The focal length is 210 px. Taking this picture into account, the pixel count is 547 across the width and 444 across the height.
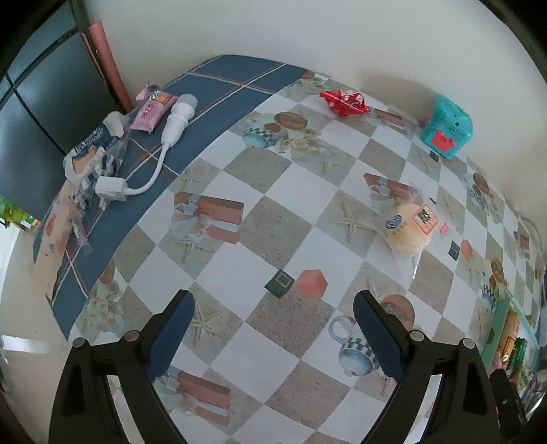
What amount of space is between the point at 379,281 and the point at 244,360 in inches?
6.35

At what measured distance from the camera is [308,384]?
165 millimetres

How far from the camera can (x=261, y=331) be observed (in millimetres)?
187

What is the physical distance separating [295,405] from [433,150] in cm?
43.6

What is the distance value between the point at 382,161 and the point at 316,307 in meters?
0.22

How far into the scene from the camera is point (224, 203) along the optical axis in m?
0.24

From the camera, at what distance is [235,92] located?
0.32m

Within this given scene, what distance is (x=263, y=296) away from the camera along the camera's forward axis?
0.20 meters

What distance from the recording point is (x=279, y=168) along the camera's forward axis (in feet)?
0.83

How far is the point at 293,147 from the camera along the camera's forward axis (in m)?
0.27

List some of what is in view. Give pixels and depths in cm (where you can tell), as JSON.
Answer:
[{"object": "crumpled red snack packet", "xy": [344, 102], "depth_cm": 25.9}, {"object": "clear wrapper", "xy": [409, 227]}, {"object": "small pink sachet", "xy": [150, 115], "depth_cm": 27.4}]

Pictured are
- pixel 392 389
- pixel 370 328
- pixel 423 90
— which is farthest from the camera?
pixel 423 90

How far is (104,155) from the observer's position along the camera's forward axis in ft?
0.72

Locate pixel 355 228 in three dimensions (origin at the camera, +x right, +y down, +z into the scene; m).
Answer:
(0.092, -0.007, 0.223)

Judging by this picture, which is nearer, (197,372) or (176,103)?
(197,372)

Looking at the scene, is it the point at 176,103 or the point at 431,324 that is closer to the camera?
the point at 431,324

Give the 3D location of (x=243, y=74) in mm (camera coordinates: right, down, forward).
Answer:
(-64, -347, 353)

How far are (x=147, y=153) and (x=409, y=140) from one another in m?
0.44
